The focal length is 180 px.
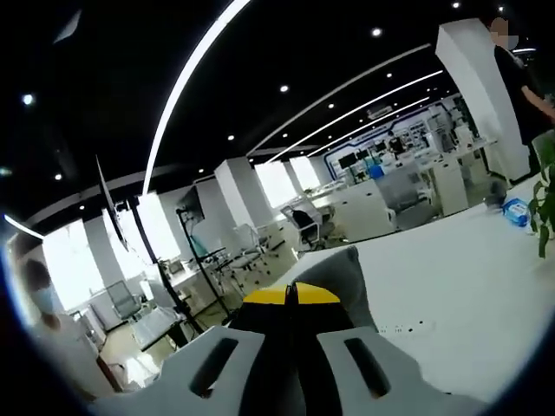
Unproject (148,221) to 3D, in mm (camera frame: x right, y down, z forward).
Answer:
(-3417, 469, 3622)

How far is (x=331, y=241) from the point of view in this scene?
9.249ft

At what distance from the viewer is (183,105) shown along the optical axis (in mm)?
2157

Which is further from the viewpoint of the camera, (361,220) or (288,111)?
(288,111)

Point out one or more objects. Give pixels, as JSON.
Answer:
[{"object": "green plant", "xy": [547, 204]}, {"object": "standing person", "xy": [519, 79]}, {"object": "stand", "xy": [165, 276]}, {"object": "table", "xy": [460, 295]}]

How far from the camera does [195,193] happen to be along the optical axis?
1.721 m

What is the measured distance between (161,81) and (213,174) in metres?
3.897

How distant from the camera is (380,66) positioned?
2.524 meters

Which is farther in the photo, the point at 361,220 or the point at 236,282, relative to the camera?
the point at 236,282

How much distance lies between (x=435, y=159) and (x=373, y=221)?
132.6 cm

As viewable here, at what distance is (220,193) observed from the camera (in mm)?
5230

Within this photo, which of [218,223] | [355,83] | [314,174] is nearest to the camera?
[355,83]

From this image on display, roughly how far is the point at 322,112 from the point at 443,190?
141.92 inches

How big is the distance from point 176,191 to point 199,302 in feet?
10.537

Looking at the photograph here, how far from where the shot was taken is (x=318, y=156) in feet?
18.050

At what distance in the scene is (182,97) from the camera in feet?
6.549

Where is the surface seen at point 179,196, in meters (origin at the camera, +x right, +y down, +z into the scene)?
(-2.972, -0.174, 4.490)

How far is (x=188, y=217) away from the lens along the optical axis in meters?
1.821
